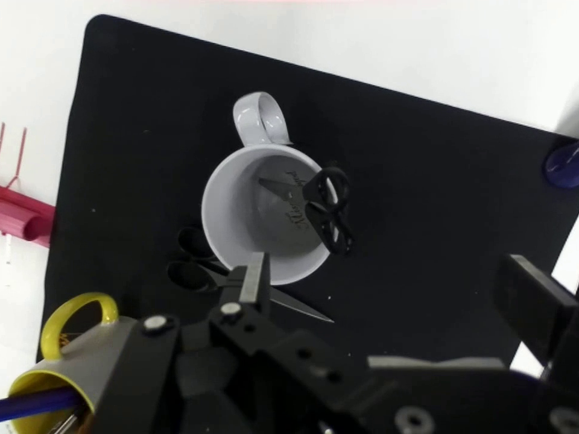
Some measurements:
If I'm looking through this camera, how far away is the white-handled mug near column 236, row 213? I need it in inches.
Somewhere near 12.6 inches.

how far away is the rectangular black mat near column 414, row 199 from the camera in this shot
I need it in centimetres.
Depth: 34.9 centimetres.

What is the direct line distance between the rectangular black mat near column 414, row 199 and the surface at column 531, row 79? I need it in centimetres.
roughly 12.0 centimetres

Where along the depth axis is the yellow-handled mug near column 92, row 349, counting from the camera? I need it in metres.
Close to 0.372 metres.

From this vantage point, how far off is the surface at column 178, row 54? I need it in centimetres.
That's 37.9 centimetres.

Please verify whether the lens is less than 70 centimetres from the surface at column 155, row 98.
Yes

